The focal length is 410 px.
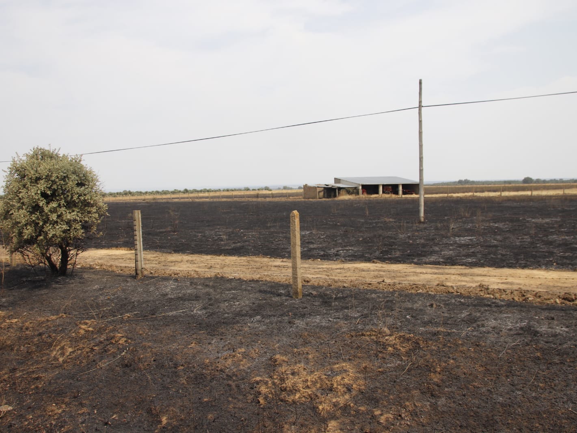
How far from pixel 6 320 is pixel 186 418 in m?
5.25

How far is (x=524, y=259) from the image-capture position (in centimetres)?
1412

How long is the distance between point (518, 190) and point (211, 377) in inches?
3387

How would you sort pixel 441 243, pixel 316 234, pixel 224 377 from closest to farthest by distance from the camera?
pixel 224 377 → pixel 441 243 → pixel 316 234

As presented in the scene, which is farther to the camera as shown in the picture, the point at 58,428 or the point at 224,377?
the point at 224,377

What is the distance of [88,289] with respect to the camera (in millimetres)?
9681

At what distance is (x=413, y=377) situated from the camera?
4.98 metres

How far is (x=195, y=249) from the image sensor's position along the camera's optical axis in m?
18.7

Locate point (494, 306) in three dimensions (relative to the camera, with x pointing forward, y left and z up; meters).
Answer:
(7.52, -3.74, -1.63)

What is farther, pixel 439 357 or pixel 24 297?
pixel 24 297

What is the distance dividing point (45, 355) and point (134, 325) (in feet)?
4.69

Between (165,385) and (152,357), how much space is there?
2.85 feet

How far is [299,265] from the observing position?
330 inches

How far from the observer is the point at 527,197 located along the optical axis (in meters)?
53.3

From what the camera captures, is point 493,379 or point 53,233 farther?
point 53,233

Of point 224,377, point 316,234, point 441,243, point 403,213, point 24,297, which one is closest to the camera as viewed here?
point 224,377

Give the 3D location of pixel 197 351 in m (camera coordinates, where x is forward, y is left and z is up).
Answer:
(6.00, 1.32, -1.96)

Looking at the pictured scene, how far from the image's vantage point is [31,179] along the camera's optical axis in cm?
978

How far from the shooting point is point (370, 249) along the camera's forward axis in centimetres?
1721

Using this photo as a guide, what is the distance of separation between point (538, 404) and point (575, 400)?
16.9 inches

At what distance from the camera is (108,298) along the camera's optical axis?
901cm

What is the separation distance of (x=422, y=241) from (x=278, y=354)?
1453cm

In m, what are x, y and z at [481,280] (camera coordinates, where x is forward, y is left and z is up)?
(10.95, -5.11, -1.69)
